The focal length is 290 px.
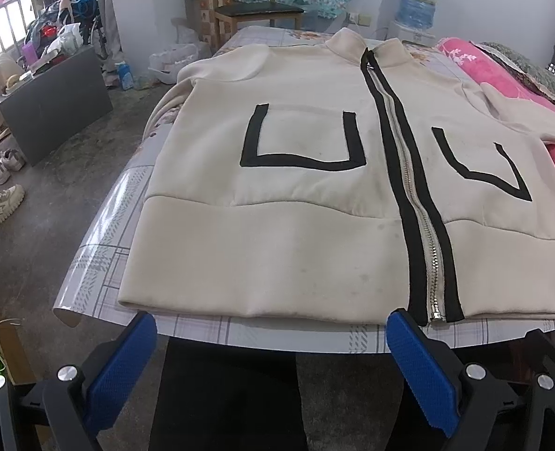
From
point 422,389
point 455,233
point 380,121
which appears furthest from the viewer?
point 380,121

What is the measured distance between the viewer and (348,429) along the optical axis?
494 millimetres

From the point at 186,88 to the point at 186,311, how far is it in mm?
300

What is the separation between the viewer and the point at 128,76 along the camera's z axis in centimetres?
144.1

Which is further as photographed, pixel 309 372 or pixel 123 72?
pixel 123 72

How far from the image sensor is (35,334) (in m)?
0.59

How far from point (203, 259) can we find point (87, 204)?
3.162 feet

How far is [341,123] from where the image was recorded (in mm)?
305

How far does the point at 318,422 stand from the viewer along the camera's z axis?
508mm

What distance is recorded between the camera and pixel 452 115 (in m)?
0.34

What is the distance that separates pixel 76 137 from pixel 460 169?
1567 millimetres

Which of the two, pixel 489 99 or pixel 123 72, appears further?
pixel 123 72

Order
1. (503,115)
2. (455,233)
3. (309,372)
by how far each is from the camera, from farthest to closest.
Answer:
(309,372) > (503,115) > (455,233)

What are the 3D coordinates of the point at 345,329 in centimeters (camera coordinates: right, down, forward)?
(4.2, 6.4, 16.8)

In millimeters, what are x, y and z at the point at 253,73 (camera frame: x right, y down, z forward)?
(-34, -224, 384)

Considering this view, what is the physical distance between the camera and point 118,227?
21.5 centimetres

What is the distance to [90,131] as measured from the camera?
3.904 feet

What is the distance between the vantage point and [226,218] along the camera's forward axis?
211 millimetres

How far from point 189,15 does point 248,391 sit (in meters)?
2.23

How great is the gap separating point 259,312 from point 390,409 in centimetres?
57.1

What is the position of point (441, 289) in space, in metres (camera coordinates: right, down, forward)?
(0.113, 0.043, 0.172)

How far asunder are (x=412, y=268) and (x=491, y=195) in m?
0.15

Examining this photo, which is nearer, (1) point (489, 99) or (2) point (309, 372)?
(1) point (489, 99)
